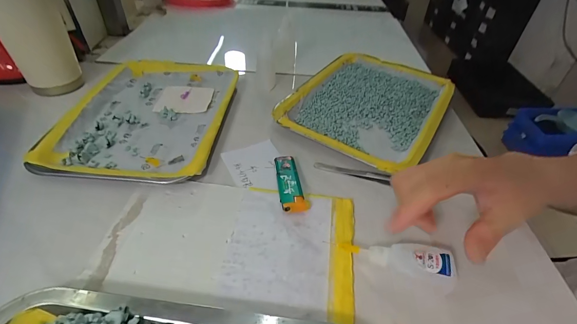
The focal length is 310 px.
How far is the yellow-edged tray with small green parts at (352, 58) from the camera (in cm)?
43.3
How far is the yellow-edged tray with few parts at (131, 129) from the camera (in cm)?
39.4
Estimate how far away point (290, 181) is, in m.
0.312
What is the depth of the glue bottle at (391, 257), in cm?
25.6
